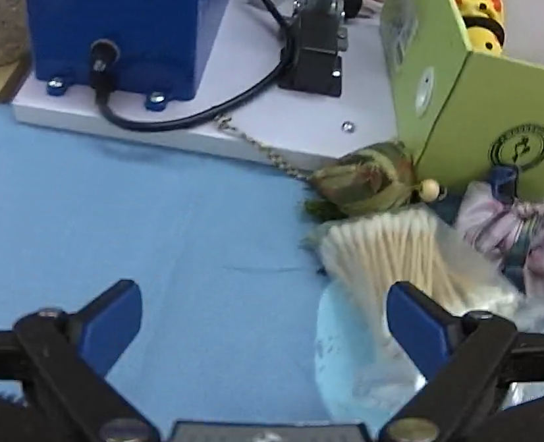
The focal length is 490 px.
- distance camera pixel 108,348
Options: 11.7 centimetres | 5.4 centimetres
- 11.7 centimetres
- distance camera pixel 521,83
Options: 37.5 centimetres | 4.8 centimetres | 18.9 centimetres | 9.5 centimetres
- 18.9 centimetres
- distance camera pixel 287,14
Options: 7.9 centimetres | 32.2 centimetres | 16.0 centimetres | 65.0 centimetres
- 32.2 centimetres
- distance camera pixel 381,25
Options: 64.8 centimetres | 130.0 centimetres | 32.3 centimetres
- 32.3 centimetres
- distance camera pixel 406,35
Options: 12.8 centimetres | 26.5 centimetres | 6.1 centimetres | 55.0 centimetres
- 26.5 centimetres
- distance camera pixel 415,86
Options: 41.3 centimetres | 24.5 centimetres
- 24.5 centimetres
